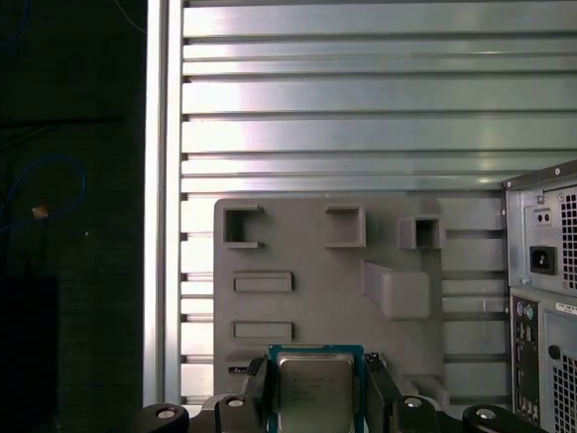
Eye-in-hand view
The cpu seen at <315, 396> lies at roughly 14.7 cm from the camera.
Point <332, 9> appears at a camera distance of 39.6 cm.
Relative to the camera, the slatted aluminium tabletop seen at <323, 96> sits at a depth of 39.2 cm.
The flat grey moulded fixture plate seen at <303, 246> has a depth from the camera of 37.7 cm.
